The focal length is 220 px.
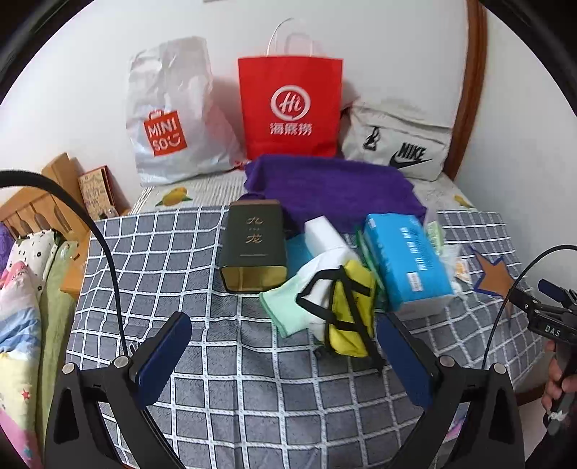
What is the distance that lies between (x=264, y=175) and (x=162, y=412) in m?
0.461

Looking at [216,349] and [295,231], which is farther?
[295,231]

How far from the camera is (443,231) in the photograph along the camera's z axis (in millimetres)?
364

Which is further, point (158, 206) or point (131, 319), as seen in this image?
point (158, 206)

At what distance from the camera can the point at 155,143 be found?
1.216 ft

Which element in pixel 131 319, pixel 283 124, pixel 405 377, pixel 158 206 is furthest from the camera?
pixel 283 124

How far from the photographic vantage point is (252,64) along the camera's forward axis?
347mm

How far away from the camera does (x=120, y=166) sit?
0.589m

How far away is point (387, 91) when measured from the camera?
490 mm

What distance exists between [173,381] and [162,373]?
0.600 ft

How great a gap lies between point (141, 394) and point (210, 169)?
493mm

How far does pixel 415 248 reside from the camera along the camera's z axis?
0.871 ft

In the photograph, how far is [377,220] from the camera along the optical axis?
1.015 ft

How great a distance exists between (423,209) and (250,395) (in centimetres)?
41.0

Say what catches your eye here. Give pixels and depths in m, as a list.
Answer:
- grey checked tablecloth [224, 389]: 0.197 m
- purple towel [331, 188]: 0.449 m
- mint-green cloth [284, 310]: 0.260 m
- dark green rectangular tin [255, 245]: 0.263 m
- white cloth [324, 263]: 0.239 m

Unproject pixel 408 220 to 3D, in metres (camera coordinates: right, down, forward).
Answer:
(0.193, -0.048, 0.305)

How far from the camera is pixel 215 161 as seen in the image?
456mm

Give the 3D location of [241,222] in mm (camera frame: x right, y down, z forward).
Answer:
(-58, -38, 288)
